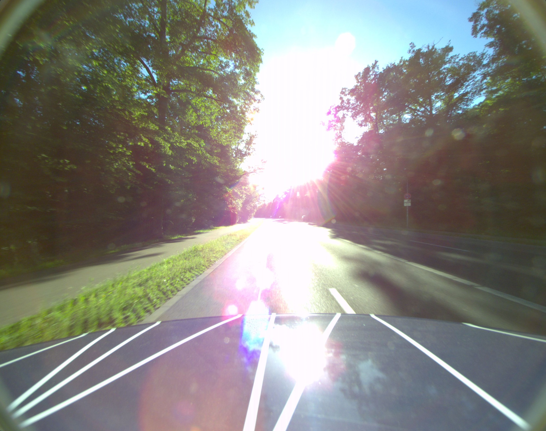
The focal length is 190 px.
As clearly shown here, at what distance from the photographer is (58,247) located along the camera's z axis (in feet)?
23.8

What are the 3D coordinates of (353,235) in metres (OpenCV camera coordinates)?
(6.06, 1.32, 14.56)

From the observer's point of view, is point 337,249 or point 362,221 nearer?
point 337,249

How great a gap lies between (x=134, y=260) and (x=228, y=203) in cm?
2063

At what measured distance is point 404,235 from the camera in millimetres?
13340

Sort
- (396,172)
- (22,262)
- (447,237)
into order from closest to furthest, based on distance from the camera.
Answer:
(22,262), (447,237), (396,172)

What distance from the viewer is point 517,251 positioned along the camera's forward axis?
720cm

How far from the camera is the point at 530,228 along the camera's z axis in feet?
39.3

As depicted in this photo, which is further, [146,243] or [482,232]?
[482,232]

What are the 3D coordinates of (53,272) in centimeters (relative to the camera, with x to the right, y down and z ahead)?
(-693, 173, 603)

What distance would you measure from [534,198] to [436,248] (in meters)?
10.3

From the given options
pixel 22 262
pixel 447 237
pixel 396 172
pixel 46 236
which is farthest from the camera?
pixel 396 172

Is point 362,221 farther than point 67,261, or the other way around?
point 362,221

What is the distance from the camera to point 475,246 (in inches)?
331

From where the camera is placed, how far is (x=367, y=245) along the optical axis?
9809mm

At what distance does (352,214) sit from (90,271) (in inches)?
1527

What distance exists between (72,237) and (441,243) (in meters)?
18.6

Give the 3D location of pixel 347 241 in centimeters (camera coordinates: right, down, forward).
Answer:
(444, 141, 1153)

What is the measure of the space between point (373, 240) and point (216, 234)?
42.8 ft

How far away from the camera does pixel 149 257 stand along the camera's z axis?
8.11 metres

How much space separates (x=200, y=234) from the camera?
59.7 ft

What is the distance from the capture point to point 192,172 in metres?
23.5

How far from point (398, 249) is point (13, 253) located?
1386 cm
